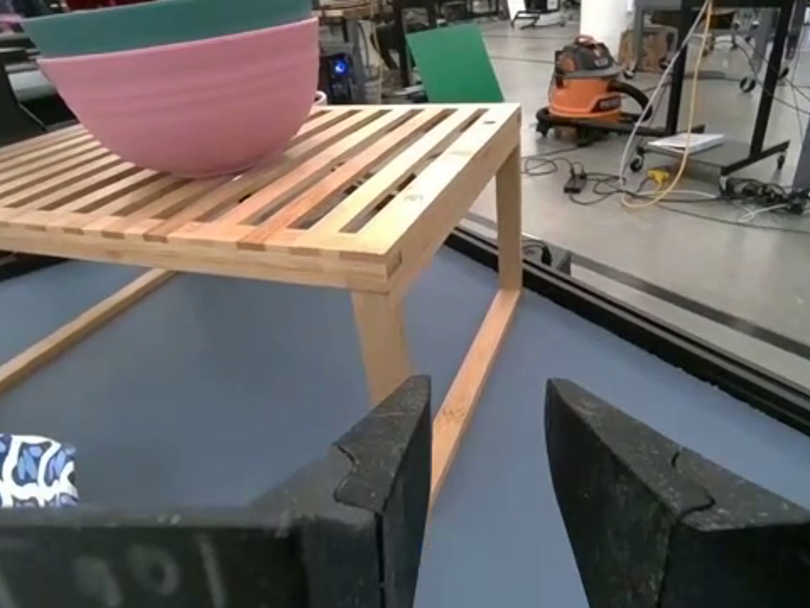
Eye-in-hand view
the green bowl seen at <85, 36> offset from the gripper tips along pointing direction (cm) ... 18.9
the green bowl seen at <85, 36> left-right offset from the jaws (cm; use signs: + is right) ... -18.0
fingers-to-green bowl seen at <85, 36> vertical offset, tool frame (cm; use signs: + is up) ... +8.5
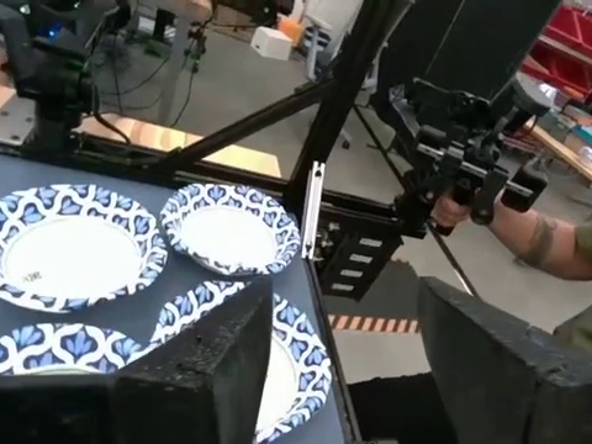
the shallow white dish seen at <65, 253> offset from the gripper tips along pointing direction (cm) ... 30.7
the shallow white dish seen at <65, 253> left-right offset from the jaws (cm; positive means right) ... -28.3
